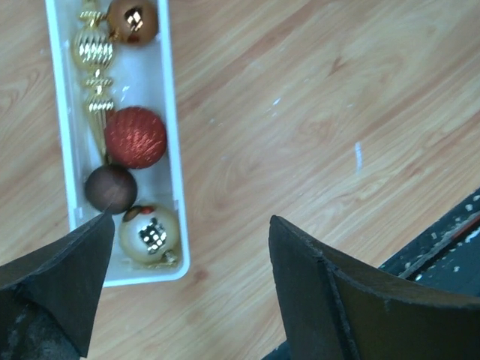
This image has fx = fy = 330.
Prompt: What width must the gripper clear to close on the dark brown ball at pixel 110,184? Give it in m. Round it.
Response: Around 0.05 metres

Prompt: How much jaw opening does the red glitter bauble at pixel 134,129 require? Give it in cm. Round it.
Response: Around 5 centimetres

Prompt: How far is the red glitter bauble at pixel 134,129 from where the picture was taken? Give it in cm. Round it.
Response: Around 28 centimetres

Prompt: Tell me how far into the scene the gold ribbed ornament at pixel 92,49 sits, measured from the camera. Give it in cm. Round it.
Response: Around 29 centimetres

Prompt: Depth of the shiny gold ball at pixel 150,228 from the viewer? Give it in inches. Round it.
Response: Around 11 inches

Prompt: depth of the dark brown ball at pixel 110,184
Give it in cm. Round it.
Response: Around 29 centimetres

